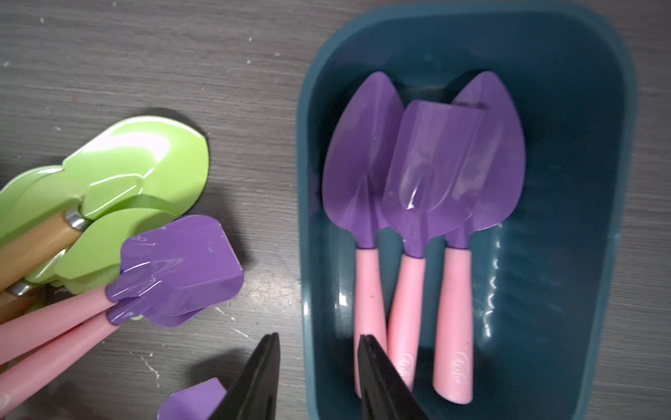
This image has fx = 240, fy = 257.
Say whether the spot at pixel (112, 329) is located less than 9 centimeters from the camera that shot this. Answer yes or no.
no

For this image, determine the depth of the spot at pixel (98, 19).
16.9 centimeters

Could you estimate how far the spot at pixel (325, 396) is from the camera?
15.3 centimeters

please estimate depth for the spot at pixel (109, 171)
17.5 centimeters

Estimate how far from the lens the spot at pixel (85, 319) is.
17.6 centimeters

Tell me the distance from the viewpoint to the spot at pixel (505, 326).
18.0 centimeters

